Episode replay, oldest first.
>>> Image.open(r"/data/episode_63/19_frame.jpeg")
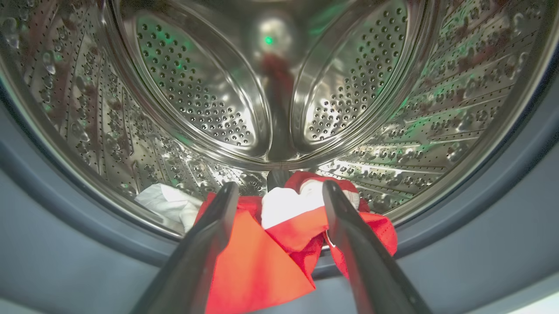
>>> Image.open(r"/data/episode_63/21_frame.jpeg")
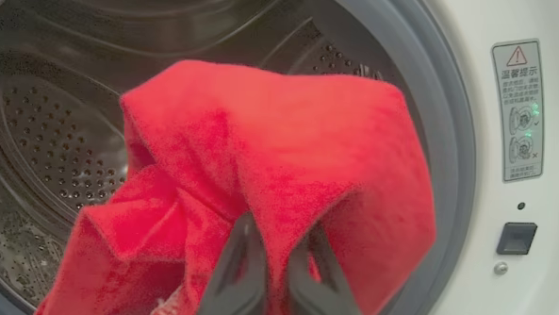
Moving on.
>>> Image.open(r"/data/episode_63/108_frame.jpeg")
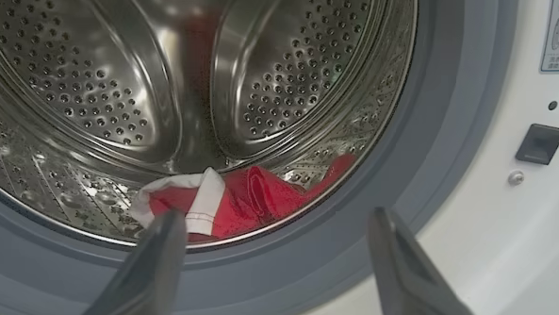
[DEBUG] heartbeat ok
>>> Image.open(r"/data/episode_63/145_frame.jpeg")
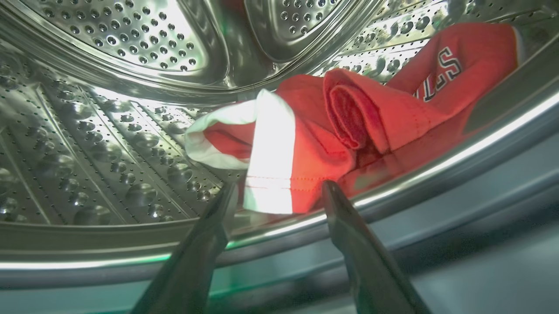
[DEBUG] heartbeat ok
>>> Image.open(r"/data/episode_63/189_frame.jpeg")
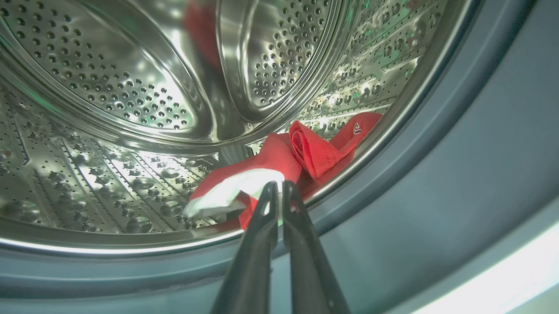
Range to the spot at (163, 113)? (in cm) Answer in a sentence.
The camera sees the spot at (163, 113) at a depth of 34.3 cm.
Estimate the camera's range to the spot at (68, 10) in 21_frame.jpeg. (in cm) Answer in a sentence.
The spot at (68, 10) in 21_frame.jpeg is at a depth of 52.1 cm.
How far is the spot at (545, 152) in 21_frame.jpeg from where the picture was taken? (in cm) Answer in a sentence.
The distance from the camera to the spot at (545, 152) in 21_frame.jpeg is 26.3 cm.
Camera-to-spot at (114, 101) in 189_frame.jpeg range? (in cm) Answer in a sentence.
Judging by eye, the spot at (114, 101) in 189_frame.jpeg is 32.4 cm from the camera.
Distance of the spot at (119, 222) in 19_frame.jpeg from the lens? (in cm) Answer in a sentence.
Seen from the camera, the spot at (119, 222) in 19_frame.jpeg lies at a depth of 17.8 cm.
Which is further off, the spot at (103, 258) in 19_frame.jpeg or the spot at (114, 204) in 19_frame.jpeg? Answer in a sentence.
Seen from the camera, of the spot at (103, 258) in 19_frame.jpeg and the spot at (114, 204) in 19_frame.jpeg the further one is the spot at (114, 204) in 19_frame.jpeg.
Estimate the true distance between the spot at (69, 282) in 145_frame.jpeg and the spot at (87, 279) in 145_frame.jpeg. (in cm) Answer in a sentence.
The direct distance between the spot at (69, 282) in 145_frame.jpeg and the spot at (87, 279) in 145_frame.jpeg works out to 0.8 cm.
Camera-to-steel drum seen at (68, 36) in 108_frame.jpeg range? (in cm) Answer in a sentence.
The steel drum seen at (68, 36) in 108_frame.jpeg has a depth from the camera of 53.4 cm.
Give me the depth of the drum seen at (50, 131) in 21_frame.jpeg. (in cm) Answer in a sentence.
The drum seen at (50, 131) in 21_frame.jpeg has a depth from the camera of 57.5 cm.
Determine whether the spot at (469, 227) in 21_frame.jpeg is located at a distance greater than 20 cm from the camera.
yes
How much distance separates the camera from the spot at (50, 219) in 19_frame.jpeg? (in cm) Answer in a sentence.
The spot at (50, 219) in 19_frame.jpeg lies at roughly 13.7 cm from the camera.
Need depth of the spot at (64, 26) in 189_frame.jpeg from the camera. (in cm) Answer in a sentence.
The spot at (64, 26) in 189_frame.jpeg has a depth from the camera of 25.4 cm.
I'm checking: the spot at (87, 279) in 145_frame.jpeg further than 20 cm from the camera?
no
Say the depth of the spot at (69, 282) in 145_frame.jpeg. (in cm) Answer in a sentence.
Along the camera's viewing axis, the spot at (69, 282) in 145_frame.jpeg is 9.1 cm out.
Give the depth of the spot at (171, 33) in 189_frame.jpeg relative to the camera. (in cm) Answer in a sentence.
Relative to the camera, the spot at (171, 33) in 189_frame.jpeg sits at a depth of 29.3 cm.
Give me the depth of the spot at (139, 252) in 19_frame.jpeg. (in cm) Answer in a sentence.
The depth at the spot at (139, 252) in 19_frame.jpeg is 17.1 cm.
